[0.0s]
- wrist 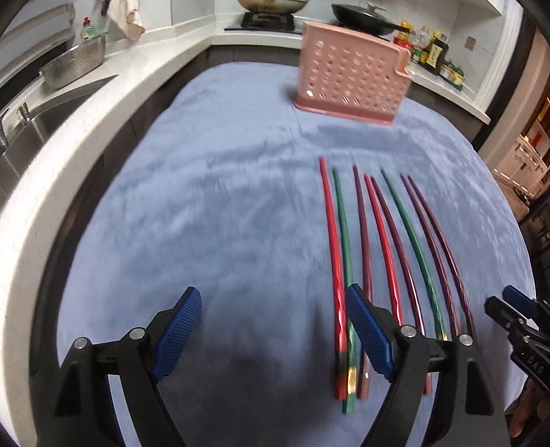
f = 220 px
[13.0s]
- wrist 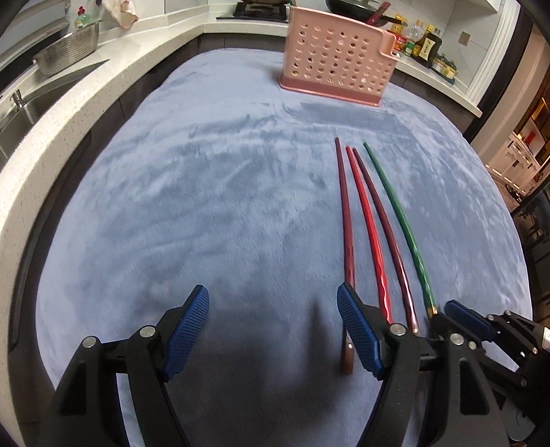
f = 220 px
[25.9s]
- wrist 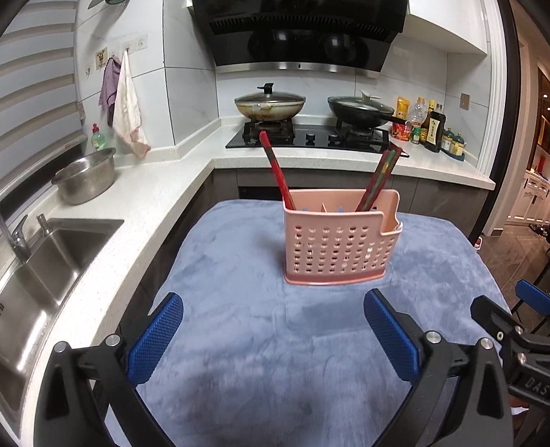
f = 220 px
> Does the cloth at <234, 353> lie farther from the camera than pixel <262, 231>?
no
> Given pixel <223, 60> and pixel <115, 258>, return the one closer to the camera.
pixel <115, 258>
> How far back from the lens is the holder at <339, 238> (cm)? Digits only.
30.3
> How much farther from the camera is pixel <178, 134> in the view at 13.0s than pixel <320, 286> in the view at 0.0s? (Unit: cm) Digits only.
5.1
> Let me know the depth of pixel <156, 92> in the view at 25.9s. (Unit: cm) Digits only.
59.5
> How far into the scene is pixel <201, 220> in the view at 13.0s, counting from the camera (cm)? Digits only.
16.5
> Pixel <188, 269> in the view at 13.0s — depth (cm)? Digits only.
14.6
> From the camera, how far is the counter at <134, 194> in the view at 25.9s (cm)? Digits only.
54.1
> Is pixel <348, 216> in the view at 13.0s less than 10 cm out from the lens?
no
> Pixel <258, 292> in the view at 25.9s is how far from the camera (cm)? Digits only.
34.8
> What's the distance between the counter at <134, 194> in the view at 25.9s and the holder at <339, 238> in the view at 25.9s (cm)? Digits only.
55.9
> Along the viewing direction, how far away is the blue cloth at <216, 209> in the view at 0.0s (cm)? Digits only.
19.3
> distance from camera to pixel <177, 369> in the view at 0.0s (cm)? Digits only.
12.3
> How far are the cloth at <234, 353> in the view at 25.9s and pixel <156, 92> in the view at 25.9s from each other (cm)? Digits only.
80.1
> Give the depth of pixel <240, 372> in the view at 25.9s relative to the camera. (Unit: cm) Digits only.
23.7
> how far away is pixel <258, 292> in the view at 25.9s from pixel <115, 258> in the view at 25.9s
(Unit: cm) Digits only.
28.2
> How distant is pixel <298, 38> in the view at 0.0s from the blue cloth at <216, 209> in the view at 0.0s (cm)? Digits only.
71.0
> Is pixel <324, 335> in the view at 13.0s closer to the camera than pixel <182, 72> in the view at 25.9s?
yes
